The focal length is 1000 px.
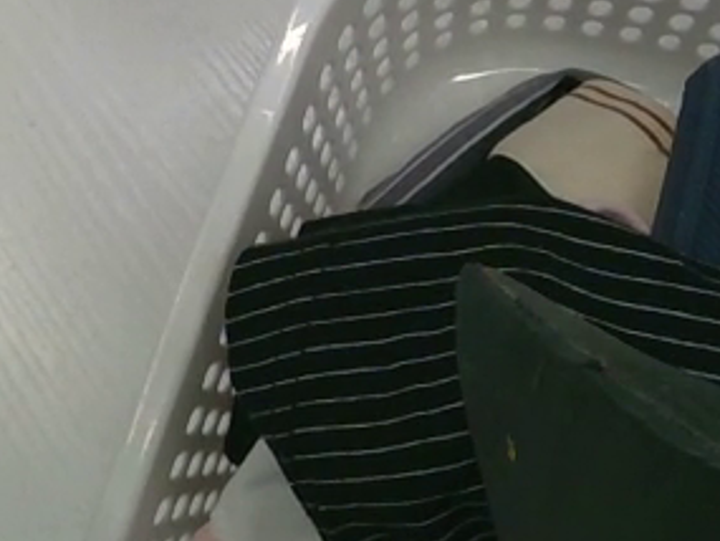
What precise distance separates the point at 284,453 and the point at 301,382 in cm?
1.5

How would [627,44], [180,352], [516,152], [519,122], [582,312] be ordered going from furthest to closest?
[627,44]
[519,122]
[516,152]
[180,352]
[582,312]

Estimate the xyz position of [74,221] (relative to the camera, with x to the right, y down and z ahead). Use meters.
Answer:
(-0.095, -0.016, 0.324)

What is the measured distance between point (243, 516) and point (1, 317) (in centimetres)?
13.9

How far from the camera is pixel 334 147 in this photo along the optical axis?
0.283 metres

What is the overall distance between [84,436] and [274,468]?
12.0 centimetres

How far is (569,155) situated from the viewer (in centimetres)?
24.6

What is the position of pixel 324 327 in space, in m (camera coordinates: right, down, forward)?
(-0.008, 0.012, 0.211)

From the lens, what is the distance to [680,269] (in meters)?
0.204

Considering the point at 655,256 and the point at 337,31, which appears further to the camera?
the point at 337,31

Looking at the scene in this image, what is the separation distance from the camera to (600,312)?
0.203 meters

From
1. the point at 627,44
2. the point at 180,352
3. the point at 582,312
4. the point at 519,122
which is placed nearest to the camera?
the point at 582,312

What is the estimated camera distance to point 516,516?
0.129 meters

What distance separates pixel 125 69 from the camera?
0.329m

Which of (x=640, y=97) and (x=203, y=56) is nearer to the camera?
(x=640, y=97)

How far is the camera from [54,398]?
1.045 feet

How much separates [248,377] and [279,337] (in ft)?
0.037

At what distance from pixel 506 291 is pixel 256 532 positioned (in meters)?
0.113

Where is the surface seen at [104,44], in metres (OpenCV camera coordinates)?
(-0.087, -0.077, 0.330)

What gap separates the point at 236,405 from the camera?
0.238m

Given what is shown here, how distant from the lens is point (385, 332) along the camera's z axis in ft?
0.690

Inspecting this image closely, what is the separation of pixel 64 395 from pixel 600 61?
0.199 metres

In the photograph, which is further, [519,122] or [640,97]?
[519,122]
